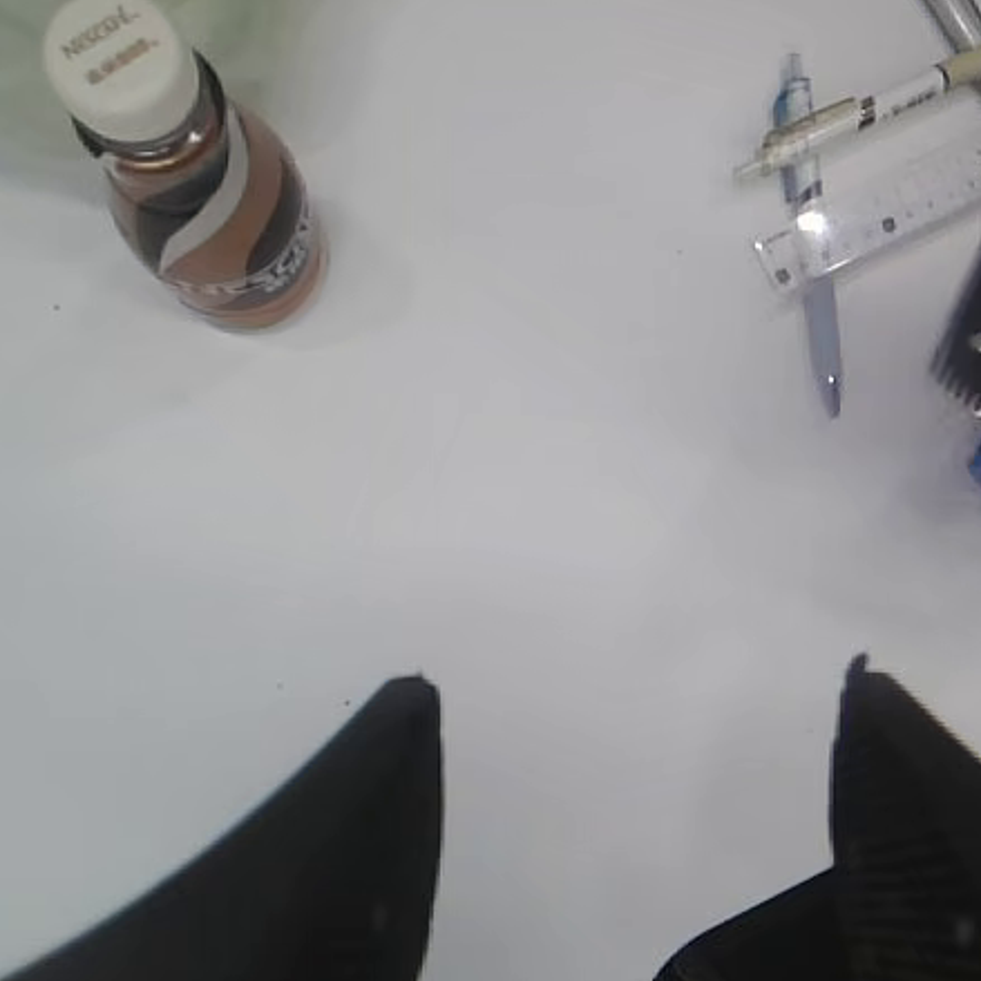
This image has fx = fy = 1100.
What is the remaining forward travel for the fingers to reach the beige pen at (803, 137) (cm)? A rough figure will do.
35 centimeters.
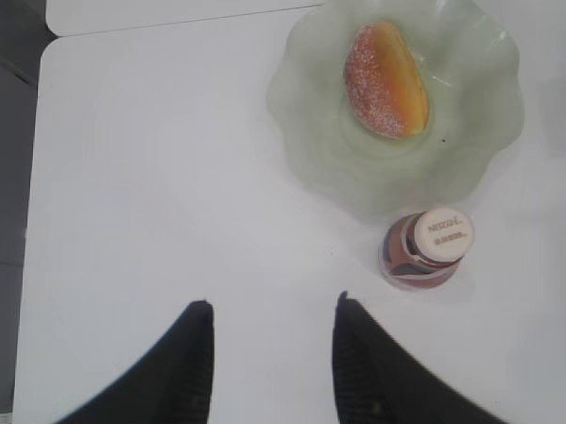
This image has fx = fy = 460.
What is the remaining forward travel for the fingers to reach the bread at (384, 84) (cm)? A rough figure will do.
31 centimeters.
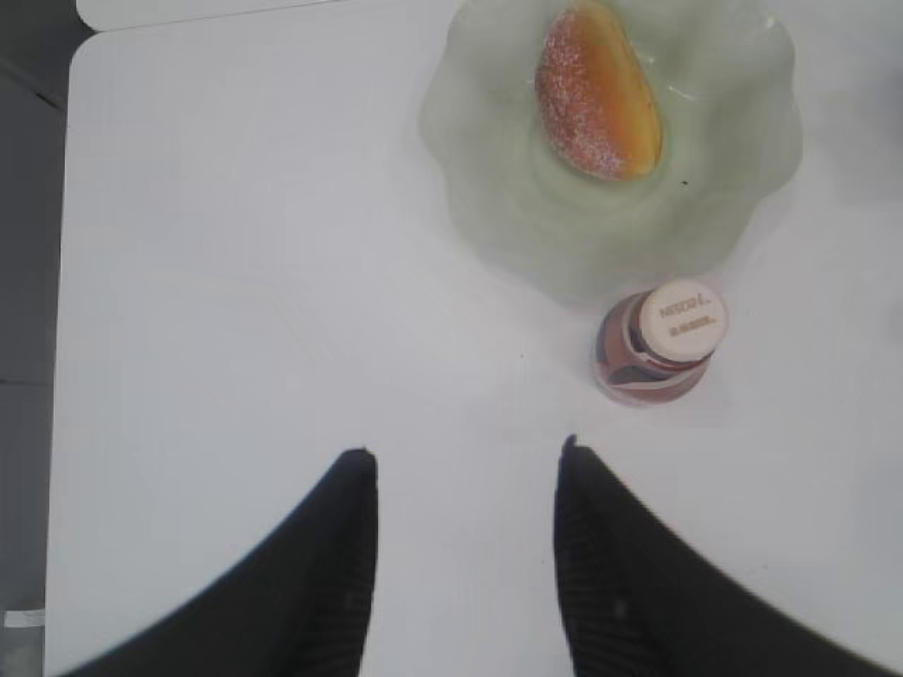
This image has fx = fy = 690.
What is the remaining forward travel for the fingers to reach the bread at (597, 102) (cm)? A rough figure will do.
32 centimeters.
